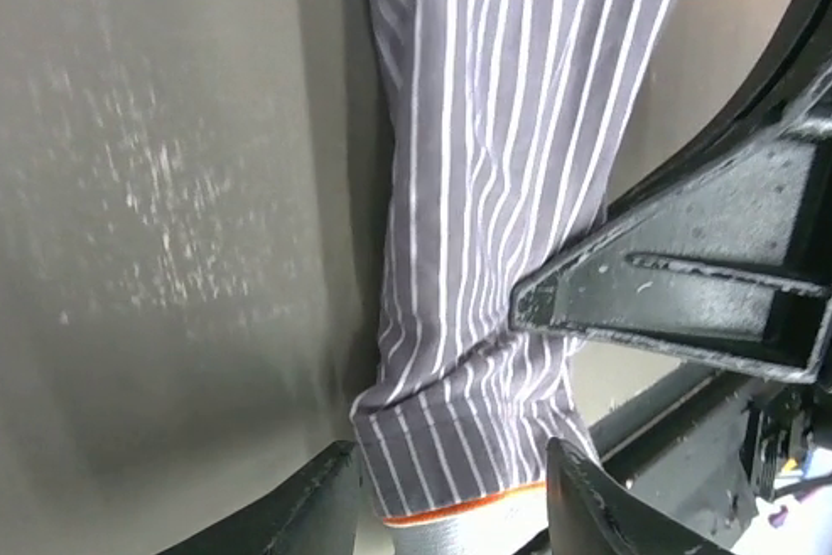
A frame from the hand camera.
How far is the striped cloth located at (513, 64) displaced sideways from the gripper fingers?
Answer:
right 1.3 centimetres
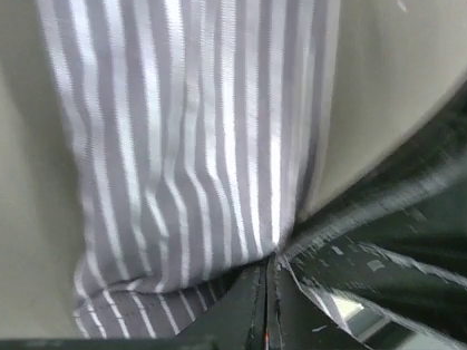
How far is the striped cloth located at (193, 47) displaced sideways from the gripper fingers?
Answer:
left 2.0 centimetres
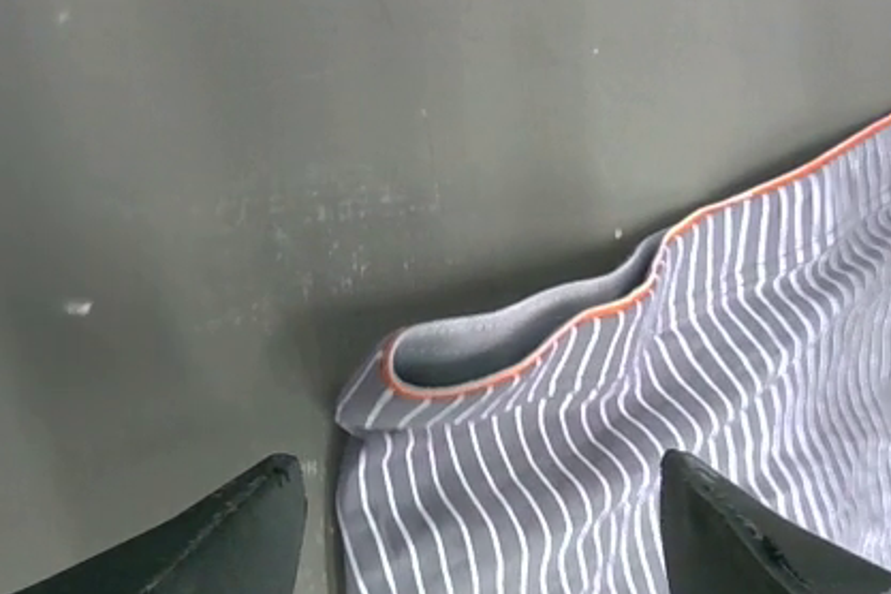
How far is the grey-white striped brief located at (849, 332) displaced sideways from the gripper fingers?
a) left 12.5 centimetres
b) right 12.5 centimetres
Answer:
b)
